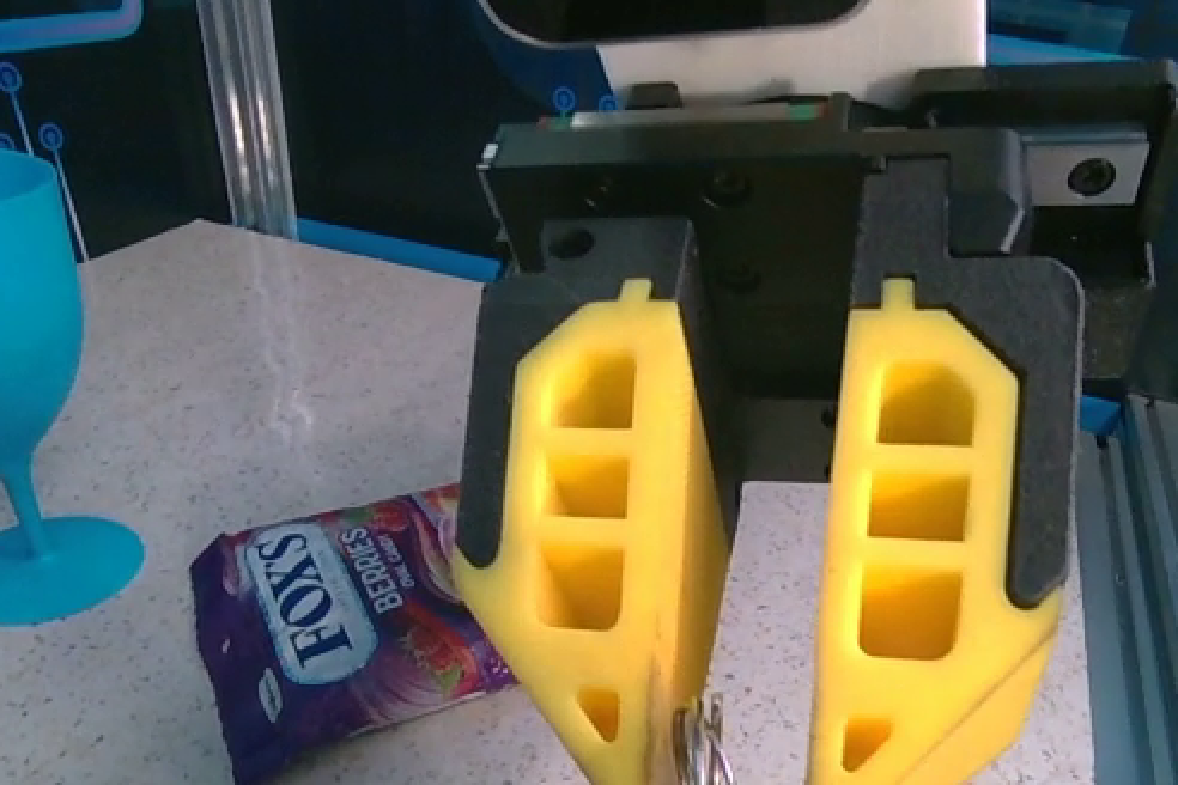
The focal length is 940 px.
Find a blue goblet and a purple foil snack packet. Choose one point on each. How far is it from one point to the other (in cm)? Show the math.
Blue goblet: pixel (5, 293), depth ≈ 31.0 cm
Purple foil snack packet: pixel (336, 628), depth ≈ 35.7 cm
Gap in the image plane ≈ 15.0 cm
Depth gap = 35.7 − 31.0 = 4.7 cm
Straight-line distance = √(gap in the image plane² + depth gap²) = √(15.0² + 4.7²) = 15.7 cm
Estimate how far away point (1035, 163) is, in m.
0.122
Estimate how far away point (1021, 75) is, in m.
0.119
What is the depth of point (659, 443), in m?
0.108
